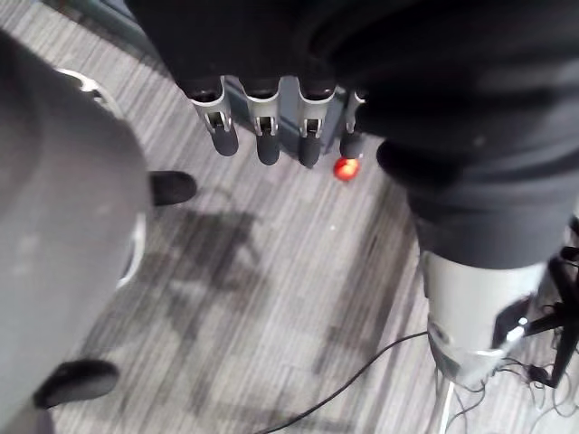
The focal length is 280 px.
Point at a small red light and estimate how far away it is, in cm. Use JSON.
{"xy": [346, 167], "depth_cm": 69.7}
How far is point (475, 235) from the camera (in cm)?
7.4
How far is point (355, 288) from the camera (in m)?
0.758
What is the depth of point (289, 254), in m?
0.683
